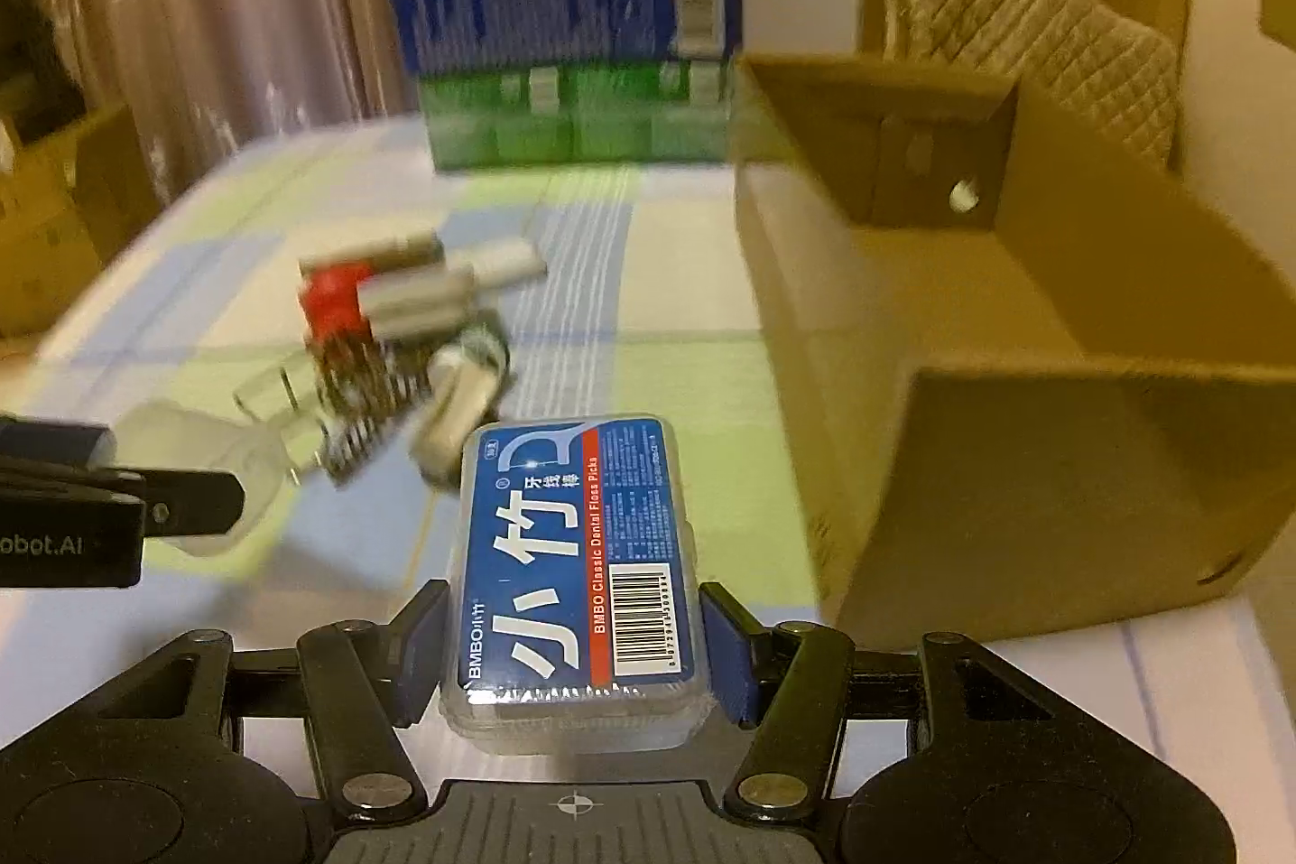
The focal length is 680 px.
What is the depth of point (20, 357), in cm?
98.4
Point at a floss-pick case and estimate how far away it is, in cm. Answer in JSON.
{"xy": [577, 578], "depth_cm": 12.9}
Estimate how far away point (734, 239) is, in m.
0.445
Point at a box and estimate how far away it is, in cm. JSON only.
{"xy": [1028, 388], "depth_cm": 13.3}
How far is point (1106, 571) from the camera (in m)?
0.178
